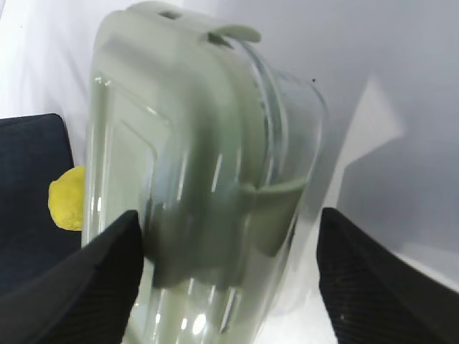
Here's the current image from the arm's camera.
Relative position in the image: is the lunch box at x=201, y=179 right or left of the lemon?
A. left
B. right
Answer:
B
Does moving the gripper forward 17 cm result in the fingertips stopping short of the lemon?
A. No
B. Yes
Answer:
A
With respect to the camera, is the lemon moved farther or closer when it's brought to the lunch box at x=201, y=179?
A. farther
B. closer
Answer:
B
